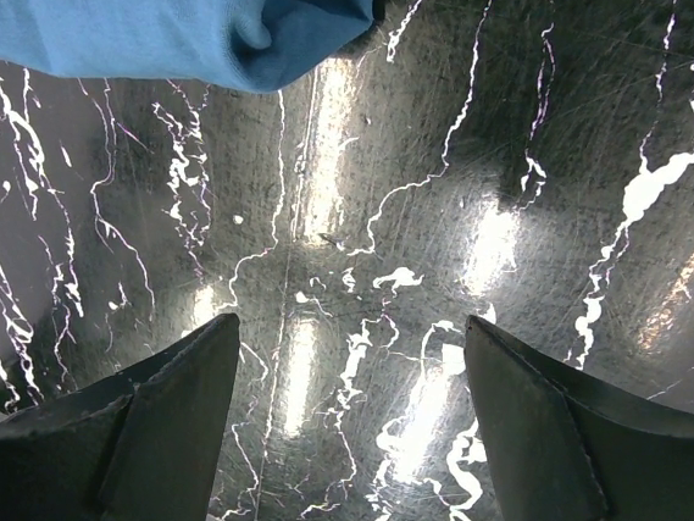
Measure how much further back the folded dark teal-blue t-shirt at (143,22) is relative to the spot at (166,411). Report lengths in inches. roughly 2.0 inches
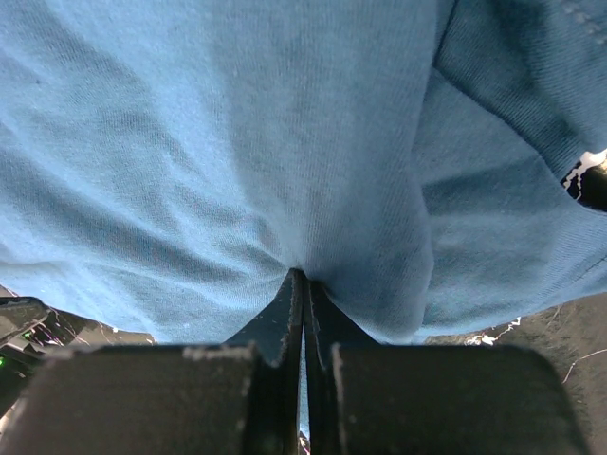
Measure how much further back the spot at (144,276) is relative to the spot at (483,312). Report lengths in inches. roughly 1.5 inches
